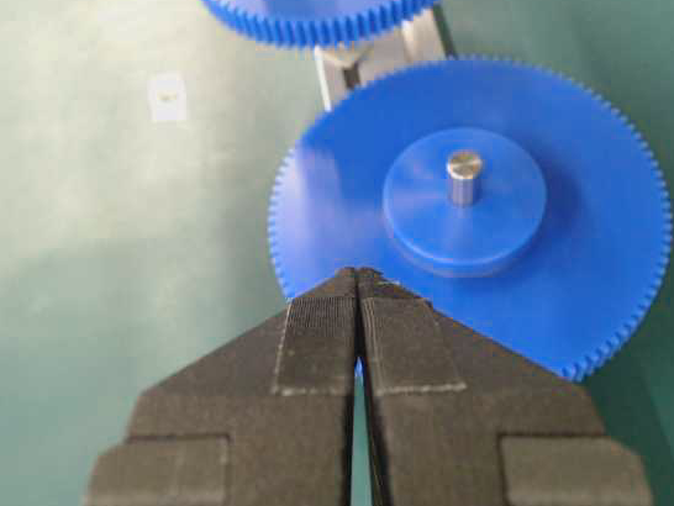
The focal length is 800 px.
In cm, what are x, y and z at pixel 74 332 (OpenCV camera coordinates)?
(-10.9, 3.3, 33.5)

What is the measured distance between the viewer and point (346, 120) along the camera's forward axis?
0.316 meters

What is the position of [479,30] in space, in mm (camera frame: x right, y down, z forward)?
(68, -107, 385)

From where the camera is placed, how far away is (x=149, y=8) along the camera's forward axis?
0.420m

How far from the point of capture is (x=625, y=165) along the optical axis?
0.944 ft

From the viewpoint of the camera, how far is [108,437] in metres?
0.311

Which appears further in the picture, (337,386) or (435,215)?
(435,215)

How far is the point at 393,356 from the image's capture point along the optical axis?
106 mm

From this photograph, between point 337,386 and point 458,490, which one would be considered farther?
point 337,386

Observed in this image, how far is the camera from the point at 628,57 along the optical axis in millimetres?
367

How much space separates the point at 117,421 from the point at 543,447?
261 mm

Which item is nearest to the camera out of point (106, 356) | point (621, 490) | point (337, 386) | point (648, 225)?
point (621, 490)

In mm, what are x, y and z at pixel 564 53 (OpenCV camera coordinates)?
(106, -93, 373)

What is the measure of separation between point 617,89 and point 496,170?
0.360 feet

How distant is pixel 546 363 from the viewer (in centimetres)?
26.2

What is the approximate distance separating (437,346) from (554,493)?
0.034m

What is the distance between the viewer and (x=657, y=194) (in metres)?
0.280

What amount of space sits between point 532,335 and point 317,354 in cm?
17.4

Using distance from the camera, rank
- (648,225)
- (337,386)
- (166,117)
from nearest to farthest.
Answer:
(337,386) → (648,225) → (166,117)

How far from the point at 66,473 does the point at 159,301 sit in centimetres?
7.7

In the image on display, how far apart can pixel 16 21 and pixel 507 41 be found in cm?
25.6

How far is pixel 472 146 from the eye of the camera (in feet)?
0.956

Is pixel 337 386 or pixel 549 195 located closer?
pixel 337 386
